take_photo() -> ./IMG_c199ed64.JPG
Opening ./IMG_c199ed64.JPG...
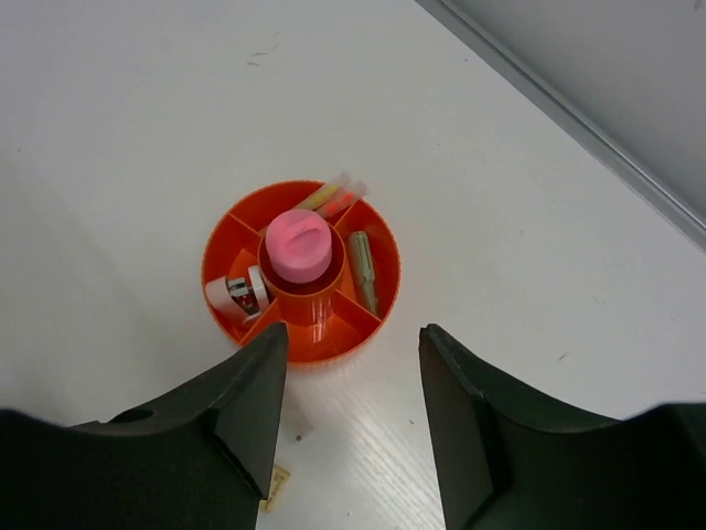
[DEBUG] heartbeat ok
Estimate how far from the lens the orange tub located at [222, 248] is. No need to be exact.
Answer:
346 mm
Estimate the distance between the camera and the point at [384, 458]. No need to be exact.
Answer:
373 mm
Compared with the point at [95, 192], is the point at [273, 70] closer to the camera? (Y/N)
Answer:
N
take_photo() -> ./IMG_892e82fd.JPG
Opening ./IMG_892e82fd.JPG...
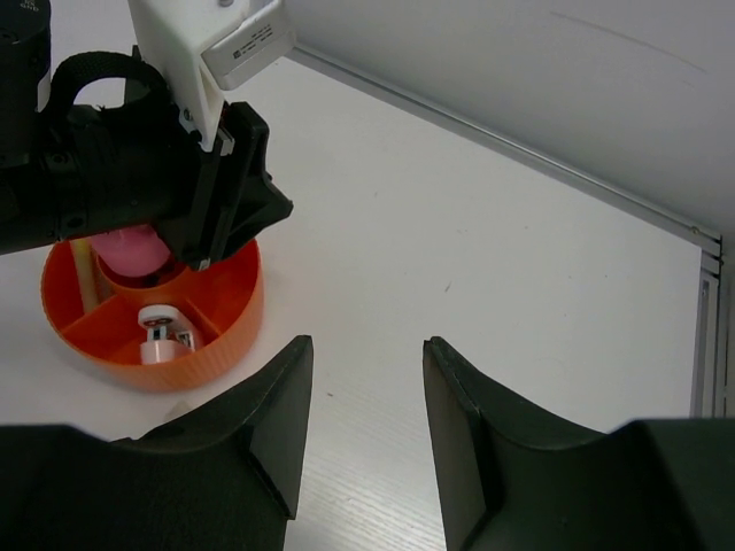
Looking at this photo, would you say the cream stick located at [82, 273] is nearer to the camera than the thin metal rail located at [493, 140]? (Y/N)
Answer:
Y
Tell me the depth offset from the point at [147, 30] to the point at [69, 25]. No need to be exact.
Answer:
365 mm
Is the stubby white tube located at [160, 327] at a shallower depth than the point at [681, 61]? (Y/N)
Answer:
Y
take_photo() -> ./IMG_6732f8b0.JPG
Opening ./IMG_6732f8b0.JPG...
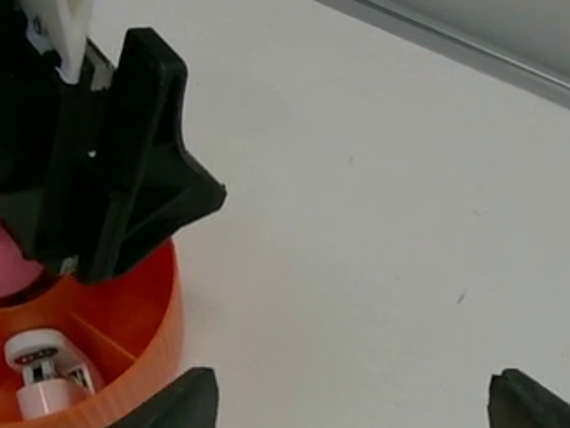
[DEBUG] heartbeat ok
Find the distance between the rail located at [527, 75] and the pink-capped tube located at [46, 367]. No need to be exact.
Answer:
474 mm
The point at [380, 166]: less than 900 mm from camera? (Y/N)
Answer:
Y
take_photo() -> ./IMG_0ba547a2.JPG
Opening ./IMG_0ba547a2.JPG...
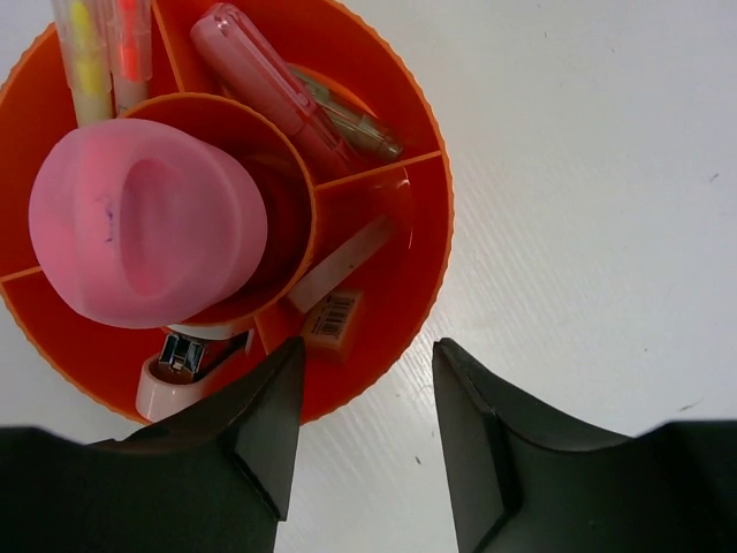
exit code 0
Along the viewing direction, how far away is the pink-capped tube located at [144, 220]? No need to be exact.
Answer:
82 mm
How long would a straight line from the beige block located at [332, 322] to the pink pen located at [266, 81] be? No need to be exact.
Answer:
88 mm
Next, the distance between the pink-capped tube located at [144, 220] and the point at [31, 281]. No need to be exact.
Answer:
98 mm
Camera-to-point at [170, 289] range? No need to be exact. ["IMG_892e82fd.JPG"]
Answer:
301 mm
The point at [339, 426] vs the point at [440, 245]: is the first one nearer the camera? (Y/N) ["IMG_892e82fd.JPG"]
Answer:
Y
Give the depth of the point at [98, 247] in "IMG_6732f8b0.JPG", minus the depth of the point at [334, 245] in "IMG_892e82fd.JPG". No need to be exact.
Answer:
-210 mm
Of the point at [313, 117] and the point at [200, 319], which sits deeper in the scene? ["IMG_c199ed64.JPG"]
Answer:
The point at [313, 117]
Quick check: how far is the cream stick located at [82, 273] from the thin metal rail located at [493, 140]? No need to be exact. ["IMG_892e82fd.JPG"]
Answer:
495 mm
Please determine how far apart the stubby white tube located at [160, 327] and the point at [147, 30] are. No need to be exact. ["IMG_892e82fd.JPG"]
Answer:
194 mm
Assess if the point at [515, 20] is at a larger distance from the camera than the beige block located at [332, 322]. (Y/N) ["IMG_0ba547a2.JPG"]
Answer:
Y
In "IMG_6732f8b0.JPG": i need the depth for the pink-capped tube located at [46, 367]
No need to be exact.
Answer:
323 mm
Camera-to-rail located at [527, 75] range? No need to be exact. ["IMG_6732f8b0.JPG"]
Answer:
608 mm
